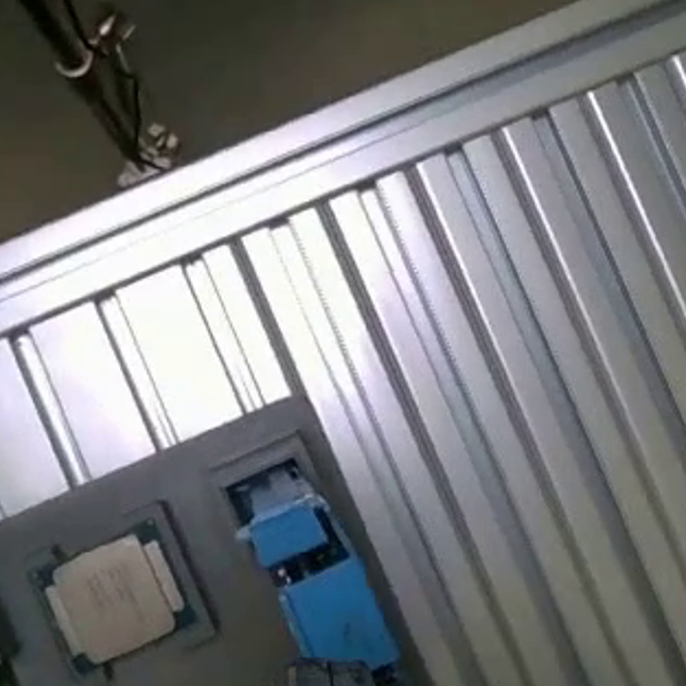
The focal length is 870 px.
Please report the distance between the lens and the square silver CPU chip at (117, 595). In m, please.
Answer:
0.337 metres
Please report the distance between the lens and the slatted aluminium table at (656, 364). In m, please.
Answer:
0.362 metres
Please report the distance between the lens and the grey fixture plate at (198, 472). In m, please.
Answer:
0.353 metres
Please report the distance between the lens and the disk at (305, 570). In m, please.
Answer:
0.202 metres
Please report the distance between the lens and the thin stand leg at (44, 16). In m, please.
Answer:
0.452 metres
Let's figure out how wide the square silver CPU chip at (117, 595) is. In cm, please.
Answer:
4.8 centimetres
